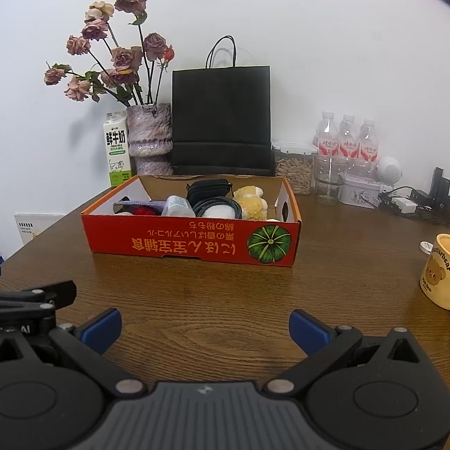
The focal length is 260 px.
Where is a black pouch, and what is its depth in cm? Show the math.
Position in the image: (200, 189)
Endpoints: (187, 196), (229, 182)
Size in the image = sqrt((229 - 187)**2 + (196 - 182)**2) = 44 px
Actual size ~ 7.6 cm
Depth = focal length * actual size / size in the image = 260 * 7.6 / 44 = 44.9 cm
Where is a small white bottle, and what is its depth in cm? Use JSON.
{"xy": [325, 139], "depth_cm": 58.5}
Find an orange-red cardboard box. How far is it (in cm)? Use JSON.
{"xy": [241, 241], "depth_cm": 34.8}
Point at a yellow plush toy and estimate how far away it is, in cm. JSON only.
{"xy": [249, 196], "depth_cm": 44.1}
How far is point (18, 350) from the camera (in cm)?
6.3
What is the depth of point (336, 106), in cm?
57.2
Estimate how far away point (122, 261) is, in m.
0.387
